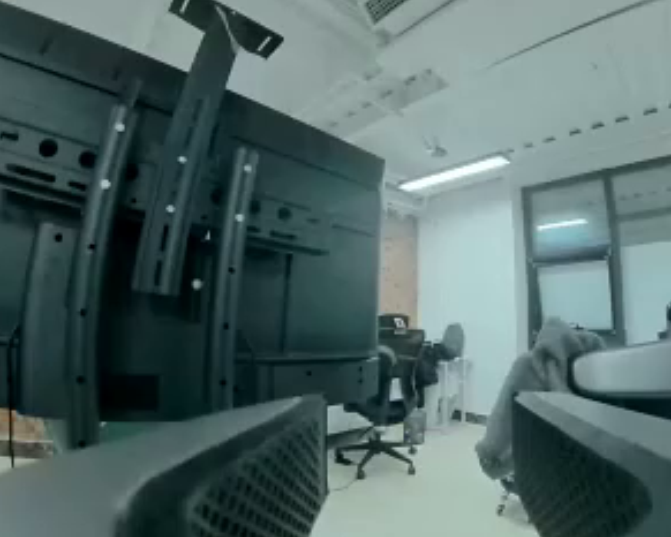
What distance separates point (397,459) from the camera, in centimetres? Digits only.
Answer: 270.6
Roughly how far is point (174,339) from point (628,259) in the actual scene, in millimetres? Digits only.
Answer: 3661
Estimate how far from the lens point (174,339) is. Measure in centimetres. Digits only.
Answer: 63.0
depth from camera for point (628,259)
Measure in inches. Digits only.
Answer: 102.7
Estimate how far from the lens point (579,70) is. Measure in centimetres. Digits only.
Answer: 187.0
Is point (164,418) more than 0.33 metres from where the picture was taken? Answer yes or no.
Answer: yes
